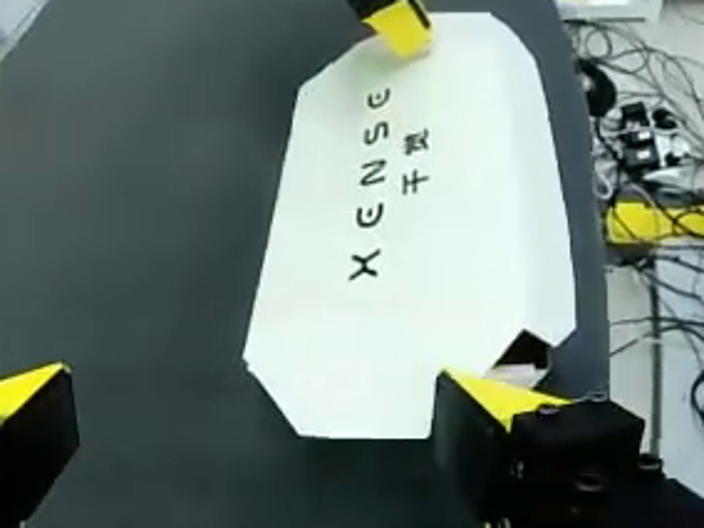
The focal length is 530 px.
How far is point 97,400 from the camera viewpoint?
0.298 m

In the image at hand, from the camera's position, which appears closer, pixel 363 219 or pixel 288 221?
pixel 363 219

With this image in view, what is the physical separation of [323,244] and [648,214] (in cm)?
104.1

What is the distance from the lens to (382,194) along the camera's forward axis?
0.253 metres

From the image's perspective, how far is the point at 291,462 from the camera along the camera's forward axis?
0.862 ft

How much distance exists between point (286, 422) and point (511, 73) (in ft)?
0.717

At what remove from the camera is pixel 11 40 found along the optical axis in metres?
2.237

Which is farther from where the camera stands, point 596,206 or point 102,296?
point 102,296

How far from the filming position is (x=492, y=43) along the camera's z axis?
0.259 m

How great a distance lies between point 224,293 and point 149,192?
0.118 metres

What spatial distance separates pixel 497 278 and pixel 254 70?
12.16 inches

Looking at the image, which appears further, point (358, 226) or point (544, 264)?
point (358, 226)

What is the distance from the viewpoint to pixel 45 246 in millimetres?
369

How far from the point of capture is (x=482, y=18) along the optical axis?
0.272 metres

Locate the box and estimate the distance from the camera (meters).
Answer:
[415, 229], 0.234 meters

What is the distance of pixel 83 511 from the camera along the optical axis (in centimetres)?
26.1

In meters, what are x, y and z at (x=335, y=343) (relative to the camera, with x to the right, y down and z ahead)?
(-0.006, 0.035, 0.230)

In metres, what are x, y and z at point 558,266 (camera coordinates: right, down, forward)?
(0.089, 0.003, 0.212)
